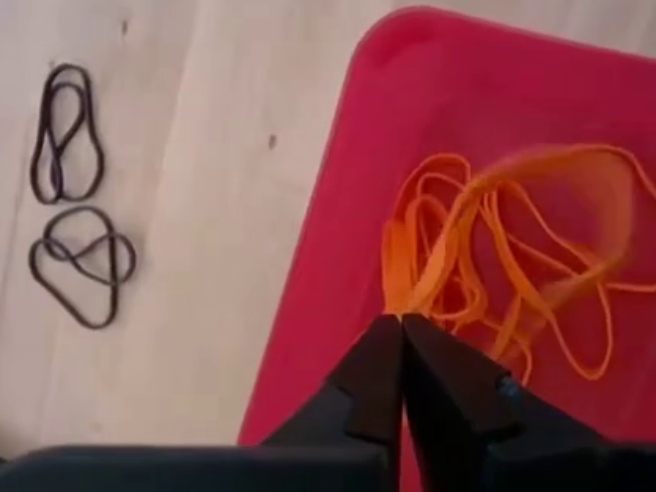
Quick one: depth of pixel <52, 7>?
Approx. 274 millimetres
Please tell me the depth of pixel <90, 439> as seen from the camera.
Approx. 285 millimetres
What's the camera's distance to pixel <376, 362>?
Approx. 79 millimetres
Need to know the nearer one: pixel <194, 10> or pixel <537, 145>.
Pixel <537, 145>
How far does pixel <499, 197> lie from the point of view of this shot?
Approx. 192 millimetres
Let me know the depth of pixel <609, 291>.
Approx. 181 millimetres
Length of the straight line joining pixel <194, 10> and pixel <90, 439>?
Approx. 232 millimetres
